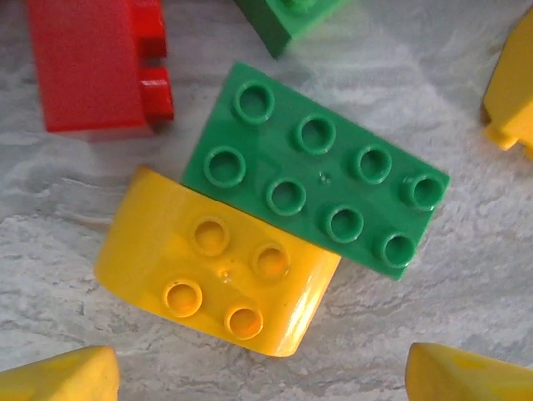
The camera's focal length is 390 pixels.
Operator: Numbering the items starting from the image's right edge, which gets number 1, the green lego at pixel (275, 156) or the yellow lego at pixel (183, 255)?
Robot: the green lego
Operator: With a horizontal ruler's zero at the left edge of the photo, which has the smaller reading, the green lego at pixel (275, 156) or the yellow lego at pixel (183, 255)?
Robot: the yellow lego
